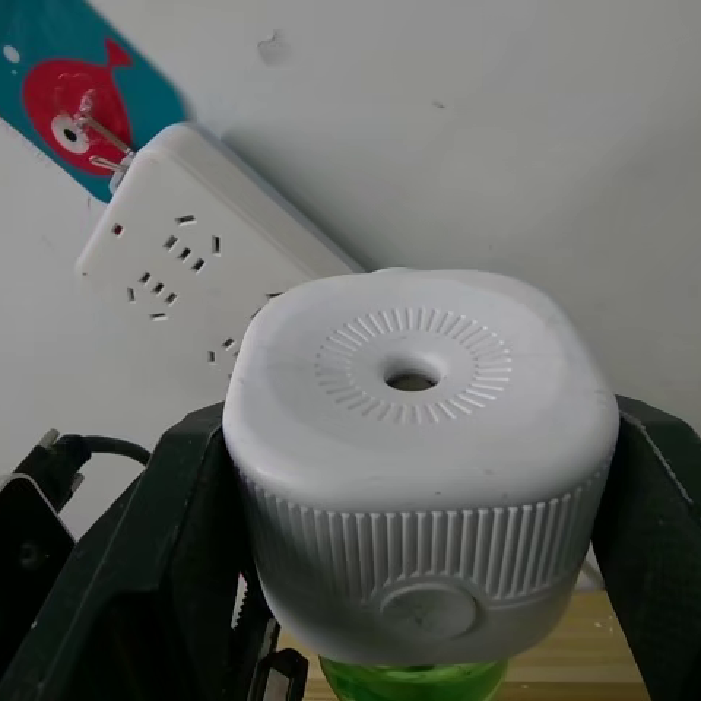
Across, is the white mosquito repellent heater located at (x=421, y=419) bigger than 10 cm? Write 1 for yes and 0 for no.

0

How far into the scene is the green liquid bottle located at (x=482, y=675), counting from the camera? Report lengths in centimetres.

Approximately 9.1 cm.

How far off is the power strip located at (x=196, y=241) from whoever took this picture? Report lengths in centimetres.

Looks like 20.3 cm.

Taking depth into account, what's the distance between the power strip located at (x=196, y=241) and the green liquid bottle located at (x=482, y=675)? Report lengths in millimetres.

Straight line: 164 mm.

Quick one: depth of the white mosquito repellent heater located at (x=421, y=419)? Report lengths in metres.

The depth is 0.077 m.

